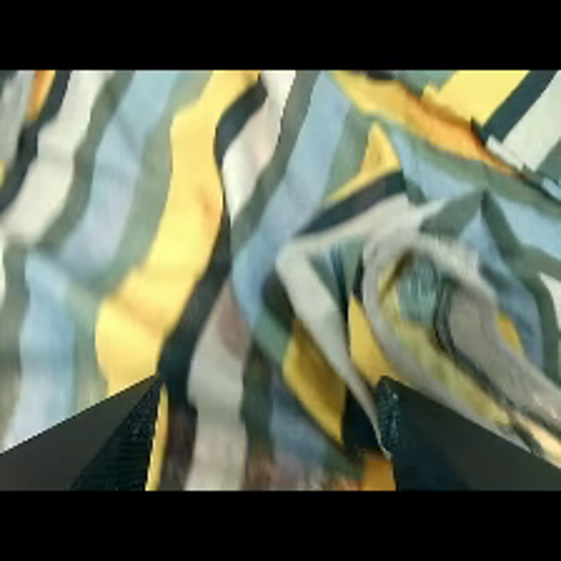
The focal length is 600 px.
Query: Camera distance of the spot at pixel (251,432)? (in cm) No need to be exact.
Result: 27 cm or so.
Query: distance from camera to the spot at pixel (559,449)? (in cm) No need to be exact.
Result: I'd estimate 27 cm.
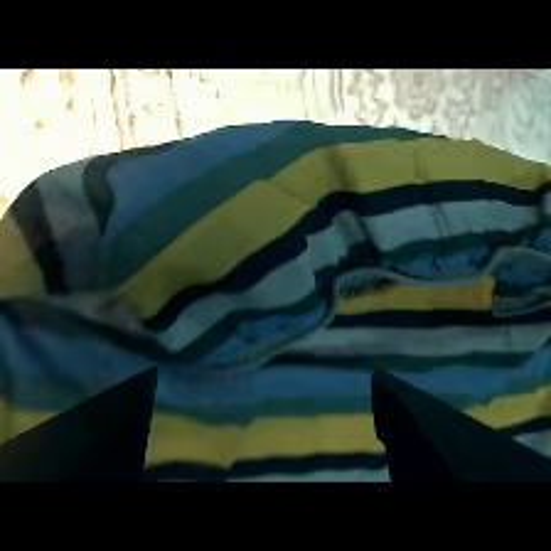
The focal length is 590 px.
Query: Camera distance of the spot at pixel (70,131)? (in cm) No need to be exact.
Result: 26 cm or so.
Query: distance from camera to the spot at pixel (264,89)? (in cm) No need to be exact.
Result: I'd estimate 31 cm.
